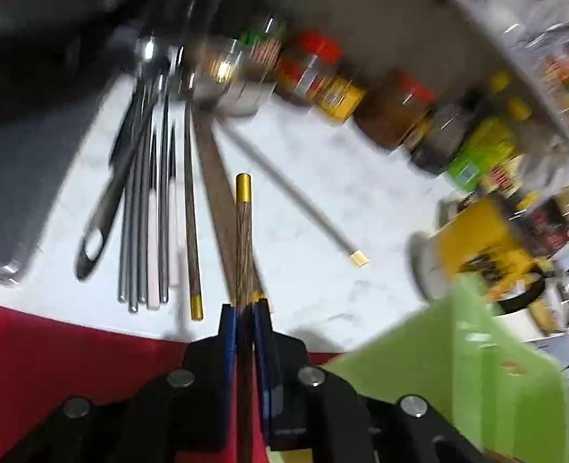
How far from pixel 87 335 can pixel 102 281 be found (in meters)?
0.040

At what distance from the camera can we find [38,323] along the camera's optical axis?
0.467 feet

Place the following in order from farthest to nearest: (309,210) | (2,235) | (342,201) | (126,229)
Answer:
1. (342,201)
2. (309,210)
3. (126,229)
4. (2,235)

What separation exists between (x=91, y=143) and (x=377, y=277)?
0.299 m

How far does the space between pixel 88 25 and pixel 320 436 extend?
33.7cm

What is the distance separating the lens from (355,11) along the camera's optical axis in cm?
42.4

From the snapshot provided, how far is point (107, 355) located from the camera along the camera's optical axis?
15.5 cm

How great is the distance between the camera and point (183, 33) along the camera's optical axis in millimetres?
404

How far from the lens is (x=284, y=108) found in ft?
1.521

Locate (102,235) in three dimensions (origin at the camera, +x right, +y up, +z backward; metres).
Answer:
(-0.124, -0.003, -0.202)

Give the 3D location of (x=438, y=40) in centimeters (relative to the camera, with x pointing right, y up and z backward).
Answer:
(28.1, 32.9, -46.3)

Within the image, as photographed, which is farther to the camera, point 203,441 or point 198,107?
point 198,107

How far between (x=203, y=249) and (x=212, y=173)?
87 millimetres

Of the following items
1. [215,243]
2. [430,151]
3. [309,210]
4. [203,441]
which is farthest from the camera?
[430,151]

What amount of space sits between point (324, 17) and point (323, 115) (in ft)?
0.530

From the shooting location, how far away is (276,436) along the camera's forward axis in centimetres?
6.5

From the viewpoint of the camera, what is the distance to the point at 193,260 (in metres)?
0.228

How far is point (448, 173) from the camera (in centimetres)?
65.3

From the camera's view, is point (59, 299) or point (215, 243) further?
point (215, 243)

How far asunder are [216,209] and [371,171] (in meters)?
0.283

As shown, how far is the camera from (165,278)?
206mm

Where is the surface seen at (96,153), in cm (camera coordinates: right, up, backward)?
(-15.7, 6.8, -24.3)
